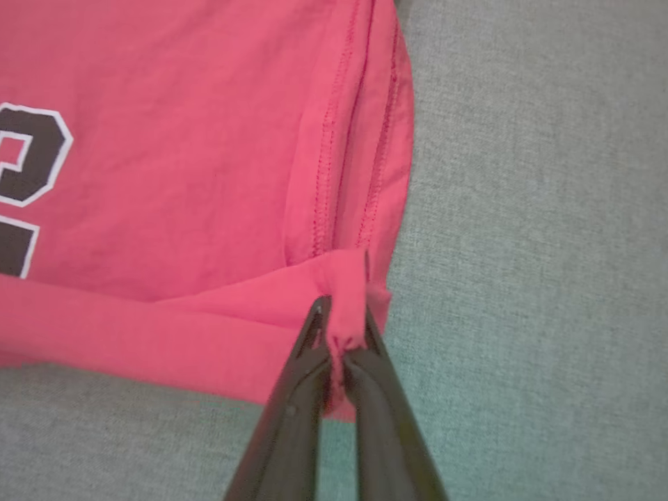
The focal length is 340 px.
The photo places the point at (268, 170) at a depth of 14.5 cm.
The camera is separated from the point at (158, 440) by 12.6 cm.
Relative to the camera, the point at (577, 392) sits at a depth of 13.5 cm.
